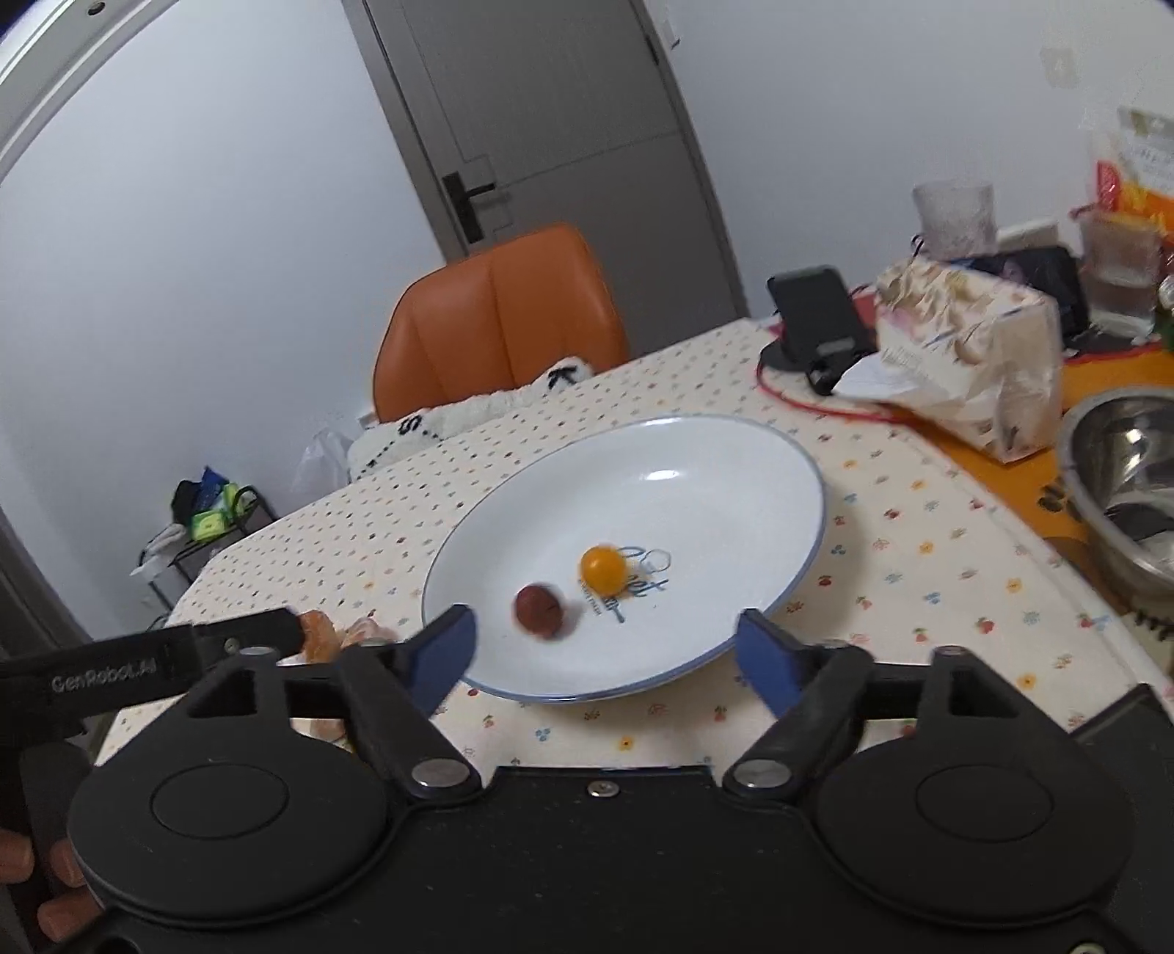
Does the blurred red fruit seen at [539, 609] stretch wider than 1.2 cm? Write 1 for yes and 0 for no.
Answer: 1
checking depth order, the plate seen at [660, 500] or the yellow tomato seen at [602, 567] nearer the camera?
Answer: The yellow tomato is closest.
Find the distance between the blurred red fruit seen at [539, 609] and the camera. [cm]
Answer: It's 26.1 cm away.
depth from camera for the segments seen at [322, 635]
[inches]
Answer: 11.8 in.
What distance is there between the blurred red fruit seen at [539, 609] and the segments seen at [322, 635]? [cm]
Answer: Roughly 15.1 cm.
